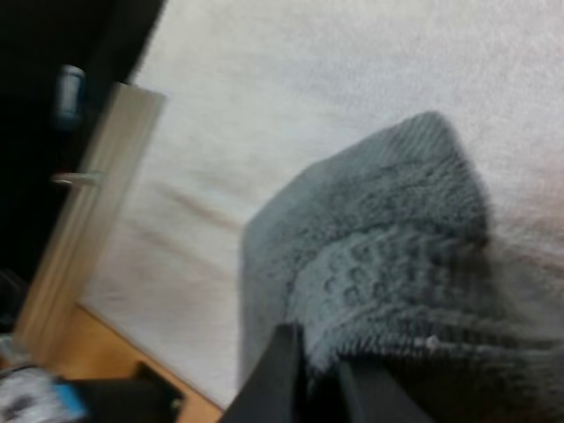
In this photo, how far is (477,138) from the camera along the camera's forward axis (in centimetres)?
37.8

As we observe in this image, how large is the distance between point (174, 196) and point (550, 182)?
34.7 centimetres

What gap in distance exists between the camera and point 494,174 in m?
0.365

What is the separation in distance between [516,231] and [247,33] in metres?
0.317

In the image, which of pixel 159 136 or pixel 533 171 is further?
pixel 159 136

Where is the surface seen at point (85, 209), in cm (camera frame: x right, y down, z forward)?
(-22.6, -1.2, 60.2)

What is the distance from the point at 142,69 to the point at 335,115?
0.266m

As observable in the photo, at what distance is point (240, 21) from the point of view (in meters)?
0.531

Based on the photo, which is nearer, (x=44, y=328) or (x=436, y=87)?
(x=436, y=87)

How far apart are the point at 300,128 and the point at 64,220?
12.28 inches

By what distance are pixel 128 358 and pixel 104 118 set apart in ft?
0.868

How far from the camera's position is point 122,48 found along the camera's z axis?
62.4cm

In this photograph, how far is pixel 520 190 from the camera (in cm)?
35.4

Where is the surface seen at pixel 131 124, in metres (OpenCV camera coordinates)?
(-0.171, -0.104, 0.587)

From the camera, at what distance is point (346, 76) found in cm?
45.2

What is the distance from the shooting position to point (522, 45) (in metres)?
0.373

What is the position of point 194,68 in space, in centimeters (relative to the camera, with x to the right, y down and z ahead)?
(-9.8, -15.8, 55.9)

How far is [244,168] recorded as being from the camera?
497 mm

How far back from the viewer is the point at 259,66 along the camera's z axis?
50.6cm

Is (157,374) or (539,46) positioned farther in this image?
(157,374)
